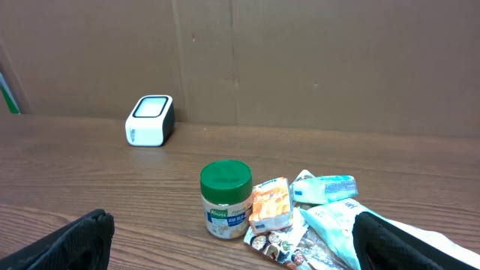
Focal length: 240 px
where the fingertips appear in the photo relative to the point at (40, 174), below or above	below
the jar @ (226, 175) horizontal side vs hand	left
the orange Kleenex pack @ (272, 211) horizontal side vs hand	right
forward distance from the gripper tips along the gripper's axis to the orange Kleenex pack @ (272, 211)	15.3 cm
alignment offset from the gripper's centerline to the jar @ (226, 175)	left 1.6 cm, down 10.1 cm
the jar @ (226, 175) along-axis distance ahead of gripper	18.0 cm
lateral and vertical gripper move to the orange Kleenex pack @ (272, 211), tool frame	right 4.0 cm, down 13.2 cm
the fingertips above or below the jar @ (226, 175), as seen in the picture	below
